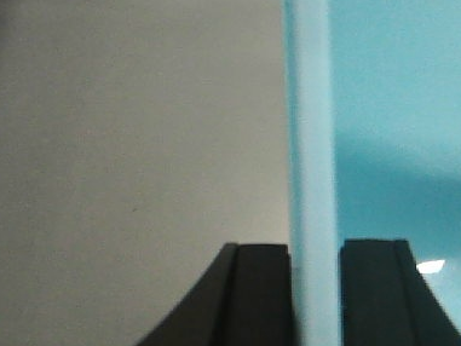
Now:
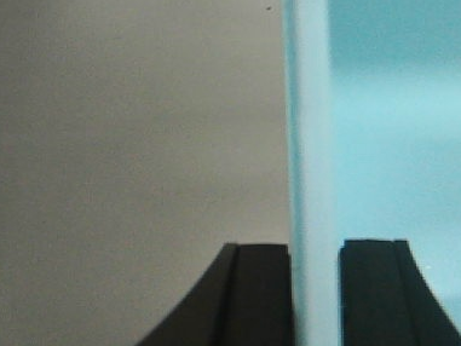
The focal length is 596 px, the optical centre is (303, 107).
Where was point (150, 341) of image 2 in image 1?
on the gripper
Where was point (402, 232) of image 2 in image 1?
[403, 232]
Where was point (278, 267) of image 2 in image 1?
on the gripper
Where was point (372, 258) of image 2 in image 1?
on the gripper
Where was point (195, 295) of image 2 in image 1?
on the gripper
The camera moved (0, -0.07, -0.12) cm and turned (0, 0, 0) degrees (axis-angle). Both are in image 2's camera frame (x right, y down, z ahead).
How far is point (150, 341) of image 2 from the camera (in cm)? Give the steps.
Same point in image 1: it moves with the camera, so can't triangulate
Depth: about 8.1 cm
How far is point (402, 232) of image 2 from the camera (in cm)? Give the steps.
Same point in image 1: (403, 232)
Lens distortion: small
Without the rotation = (403, 232) rotated by (0, 0, 0) degrees = (403, 232)
Disparity in x = 403 - 402 = 1 px, too small to triangulate
Depth: about 22.7 cm
